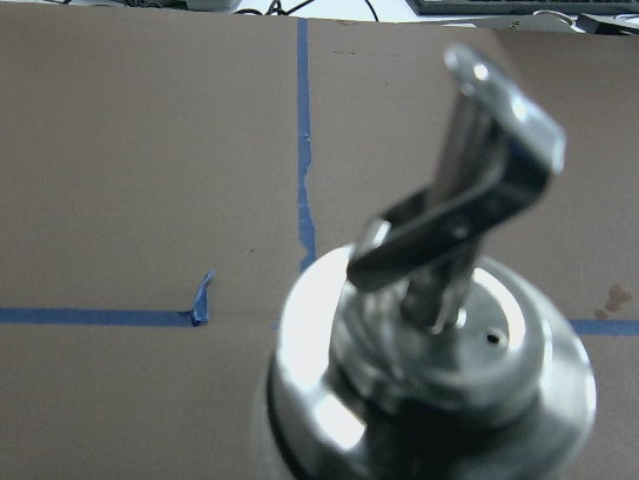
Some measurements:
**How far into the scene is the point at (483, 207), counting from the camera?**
About 4.6 inches.

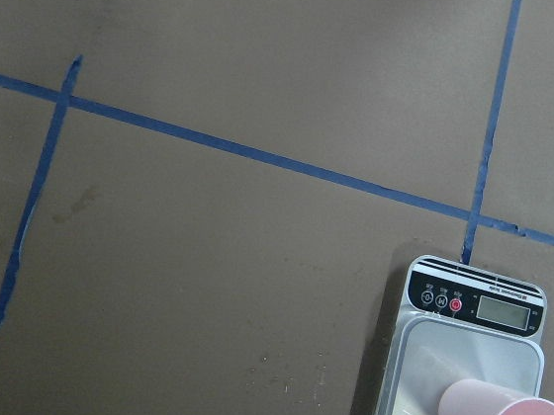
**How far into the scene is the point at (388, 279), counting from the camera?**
About 17.3 inches.

